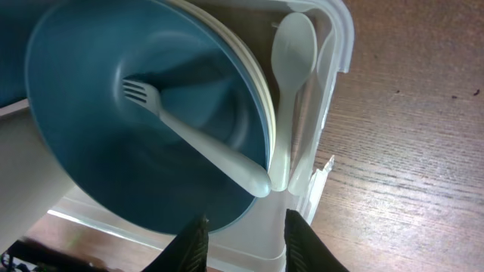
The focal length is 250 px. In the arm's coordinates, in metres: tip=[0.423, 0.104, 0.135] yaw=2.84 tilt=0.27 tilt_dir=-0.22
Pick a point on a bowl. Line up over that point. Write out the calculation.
Bowl: at (103, 41)
Going straight down, the gripper lands at: (282, 109)
Offset right in the image ≈ -0.123 m
Offset up in the image ≈ 0.057 m
Image right, in the arm's axes = (cos(yaw), sin(yaw)) = (cos(2.84), sin(2.84)) = (-0.955, 0.297)
Image up, in the arm's axes = (-sin(yaw), cos(yaw)) = (-0.297, -0.955)
Move = offset right × image right + offset up × image up = -0.123 × (-0.955, 0.297) + 0.057 × (-0.297, -0.955) = (0.101, -0.091) m
Target = tip + move = (0.423, 0.104) + (0.101, -0.091) = (0.524, 0.013) m
Length of the move = √(0.101² + (-0.091)²) = 0.136 m
Lined up to begin with (within 0.02 m)? 0.136 ≥ 0.02, so no
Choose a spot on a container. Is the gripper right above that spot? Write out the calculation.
Container: at (246, 248)
Going straight down, the gripper lands at: (282, 109)
Offset right in the image ≈ -0.014 m
Offset up in the image ≈ -0.097 m
Image right, in the arm's axes = (cos(yaw), sin(yaw)) = (cos(2.84), sin(2.84)) = (-0.955, 0.297)
Image up, in the arm's axes = (-sin(yaw), cos(yaw)) = (-0.297, -0.955)
Move = offset right × image right + offset up × image up = -0.014 × (-0.955, 0.297) + (-0.097) × (-0.297, -0.955) = (0.042, 0.088) m
Target = tip + move = (0.423, 0.104) + (0.042, 0.088) = (0.465, 0.192) m
Length of the move = √(0.042² + 0.088²) = 0.098 m
Lined up (within 0.02 m)? 0.098 ≥ 0.02, so no
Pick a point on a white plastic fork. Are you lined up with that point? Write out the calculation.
White plastic fork: at (239, 167)
Going straight down, the gripper lands at: (282, 109)
Offset right in the image ≈ -0.014 m
Offset up in the image ≈ -0.006 m
Image right, in the arm's axes = (cos(yaw), sin(yaw)) = (cos(2.84), sin(2.84)) = (-0.955, 0.297)
Image up, in the arm's axes = (-sin(yaw), cos(yaw)) = (-0.297, -0.955)
Move = offset right × image right + offset up × image up = -0.014 × (-0.955, 0.297) + (-0.006) × (-0.297, -0.955) = (0.015, 0.002) m
Target = tip + move = (0.423, 0.104) + (0.015, 0.002) = (0.438, 0.106) m
Length of the move = √(0.015² + 0.002²) = 0.015 m
Lined up (within 0.02 m)? 0.015 < 0.02, so yes
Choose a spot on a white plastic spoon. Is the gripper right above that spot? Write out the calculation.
White plastic spoon: at (293, 57)
Going straight down, the gripper lands at: (282, 109)
Offset right in the image ≈ 0.006 m
Offset up in the image ≈ 0.046 m
Image right, in the arm's axes = (cos(yaw), sin(yaw)) = (cos(2.84), sin(2.84)) = (-0.955, 0.297)
Image up, in the arm's axes = (-sin(yaw), cos(yaw)) = (-0.297, -0.955)
Move = offset right × image right + offset up × image up = 0.006 × (-0.955, 0.297) + 0.046 × (-0.297, -0.955) = (-0.019, -0.042) m
Target = tip + move = (0.423, 0.104) + (-0.019, -0.042) = (0.404, 0.062) m
Length of the move = √((-0.019)² + (-0.042)²) = 0.046 m
Lined up (within 0.02 m)? 0.046 ≥ 0.02, so no
